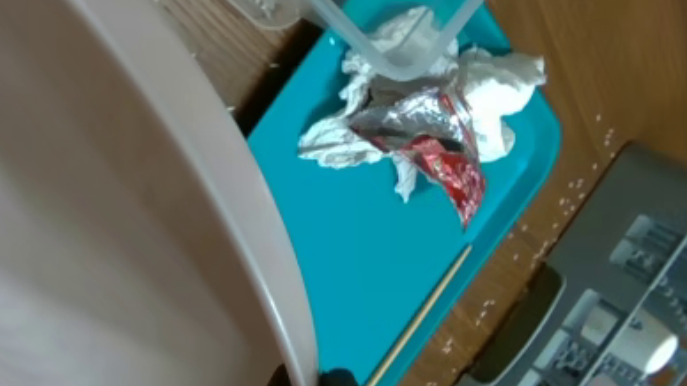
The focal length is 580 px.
> Work out how far point [647, 356] is from the camera's viewpoint.
68.7 cm.
> Work out how far point [530, 222] is from the camera's viewpoint.
58.9 cm.
> Work out how far point [245, 36] is from the camera's viewpoint.
29.2 cm.
> Work out how far point [436, 204] is from the camera's viewpoint.
46.3 cm.
> Work out how far point [463, 243] is from the camera's viewpoint.
51.7 cm.
> Work out how far point [533, 59] is from the camera's viewpoint.
39.1 cm.
